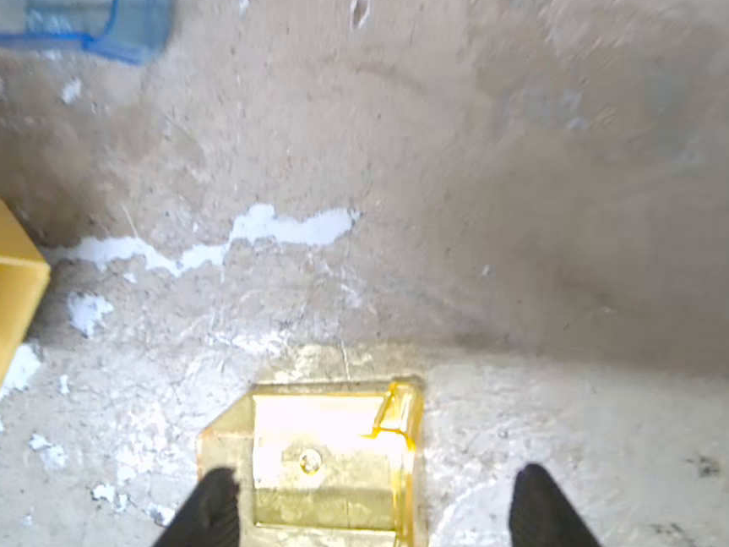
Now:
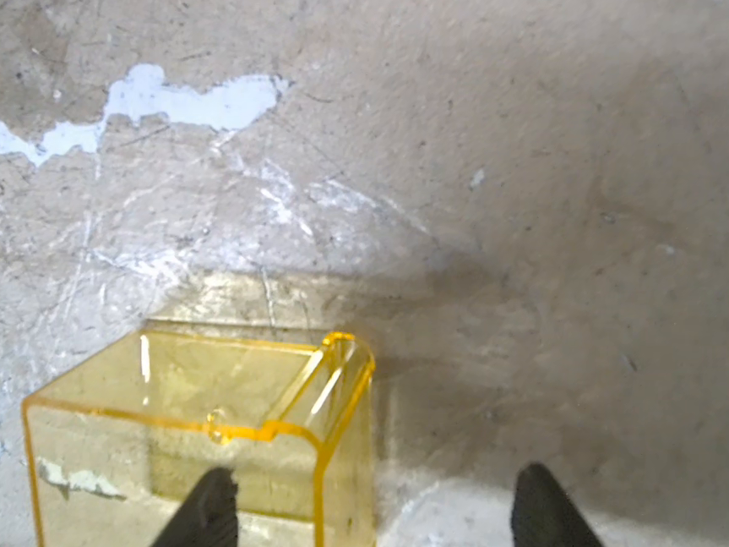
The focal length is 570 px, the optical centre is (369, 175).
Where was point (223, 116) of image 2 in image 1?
[315, 236]
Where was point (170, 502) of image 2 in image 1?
[269, 528]
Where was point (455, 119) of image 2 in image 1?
[469, 234]
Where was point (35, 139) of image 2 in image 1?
[176, 258]
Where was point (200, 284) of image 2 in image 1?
[295, 355]
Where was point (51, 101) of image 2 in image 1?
[190, 230]
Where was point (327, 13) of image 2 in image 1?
[385, 169]
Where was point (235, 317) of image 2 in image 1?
[321, 377]
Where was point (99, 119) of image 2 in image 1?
[225, 242]
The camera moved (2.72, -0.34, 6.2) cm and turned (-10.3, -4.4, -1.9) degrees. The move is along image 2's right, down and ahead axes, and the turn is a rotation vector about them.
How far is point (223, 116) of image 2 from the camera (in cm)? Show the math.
Same point in image 1: (315, 236)
Lens distortion: small
Corrected for the turn = (315, 236) rotated by (10.3, 4.4, 1.9) degrees = (359, 132)
Parallax in x = 359 − 223 = 136 px
Pixels from centre = 359 − 369 = -10 px
Depth = (focal length × move right − pixels from centre × move ahead) / parallax = (570 × 2.72 − (-10) × 6.2) / 136 = (1550.4 − (-62)) / 136 = 1612.4 / 136 = 11.9 cm
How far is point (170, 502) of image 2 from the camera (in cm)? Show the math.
Same point in image 1: (269, 528)
Lens distortion: small, but non-square pixels can throw off triangulation
Estimated depth ≈ 13.6 cm
